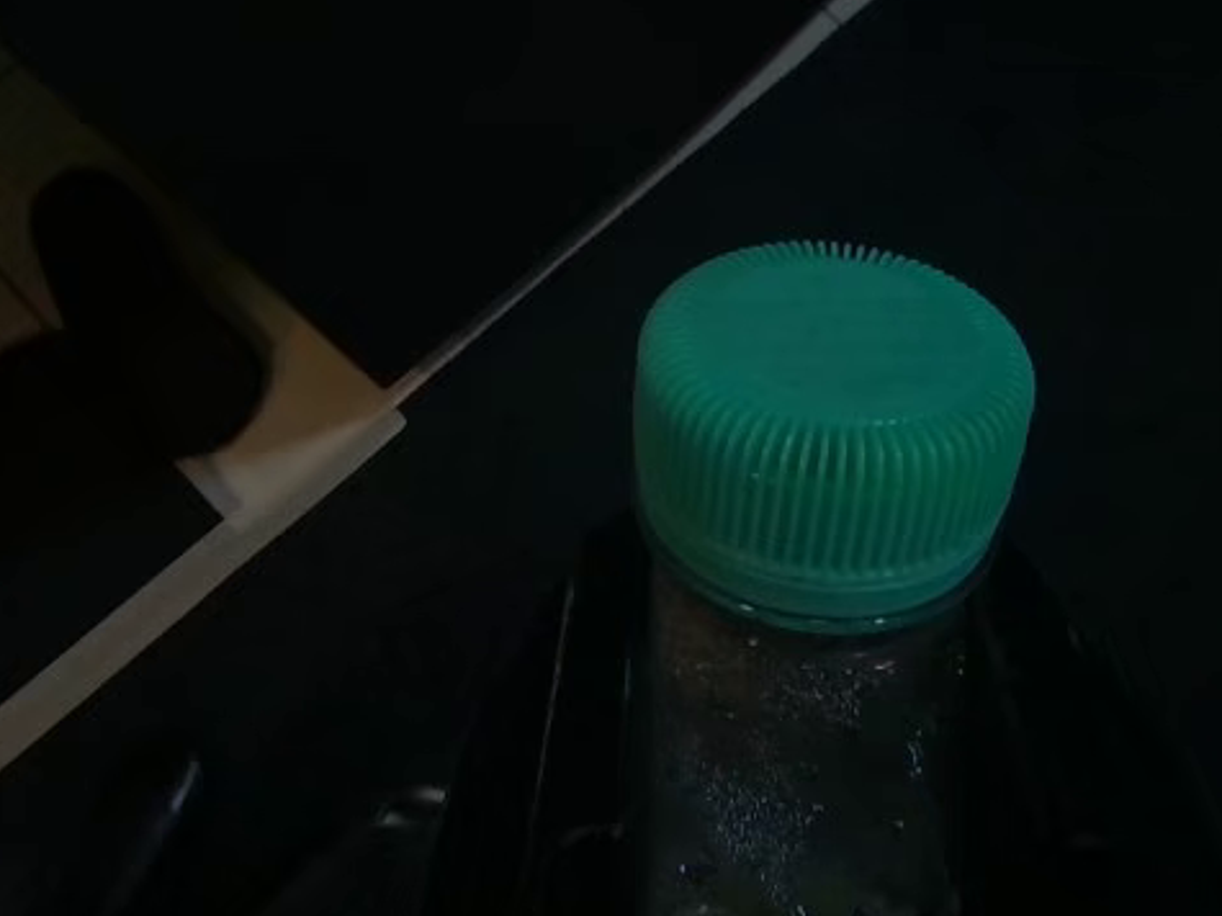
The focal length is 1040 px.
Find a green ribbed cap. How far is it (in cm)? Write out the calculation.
Position in the image: (832, 392)
Edges: (636, 436), (1025, 436)
Apparent size = 1025 − 636 = 389 px
True size ≈ 2.7 cm
Depth = focal length × true size / apparent size = 1040 × 2.7 / 389 = 7.2 cm
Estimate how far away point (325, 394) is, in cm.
69.4
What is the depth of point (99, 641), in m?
0.646
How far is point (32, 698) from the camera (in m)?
0.635
